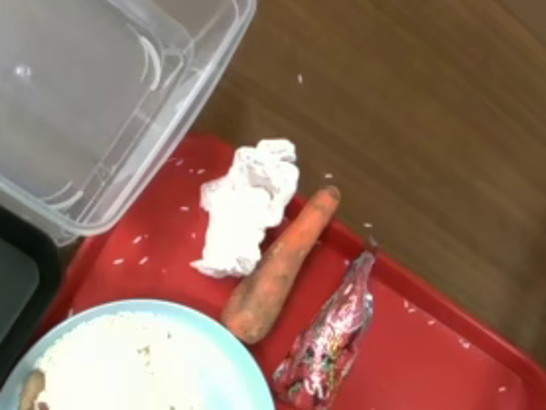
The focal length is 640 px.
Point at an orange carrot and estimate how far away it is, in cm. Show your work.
Pixel: (251, 314)
Edges: (238, 335), (321, 190)
Size in pixels = √((321 - 238)² + (335 - 190)²) = 167 px
Physical size ≈ 12.0 cm
Depth = focal length × physical size / size in pixels = 640 × 12.0 / 167 = 46.0 cm
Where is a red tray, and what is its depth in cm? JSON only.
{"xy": [448, 393], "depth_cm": 50.8}
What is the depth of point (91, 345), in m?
0.405
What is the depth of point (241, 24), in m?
0.367
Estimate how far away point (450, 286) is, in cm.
52.8
